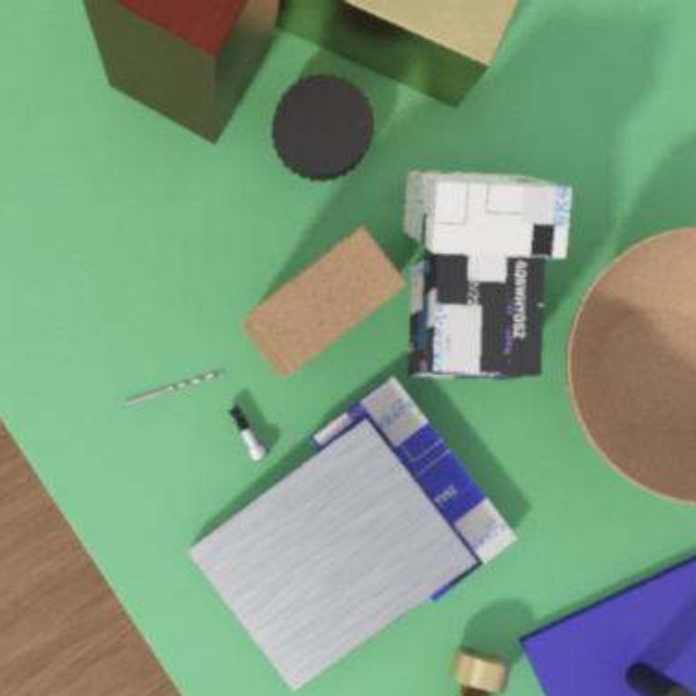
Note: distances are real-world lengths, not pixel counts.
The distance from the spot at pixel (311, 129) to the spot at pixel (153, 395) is 16.1 cm.
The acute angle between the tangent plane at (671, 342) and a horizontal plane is 0 deg.
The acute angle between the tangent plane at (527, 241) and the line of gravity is 76 deg.
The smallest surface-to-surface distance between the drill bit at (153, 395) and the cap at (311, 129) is 11.2 cm.
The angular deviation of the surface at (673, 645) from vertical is 90 deg.
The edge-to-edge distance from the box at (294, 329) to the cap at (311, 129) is 3.8 cm.
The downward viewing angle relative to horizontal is 83 deg.
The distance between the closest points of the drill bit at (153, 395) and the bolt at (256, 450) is 1.7 cm.
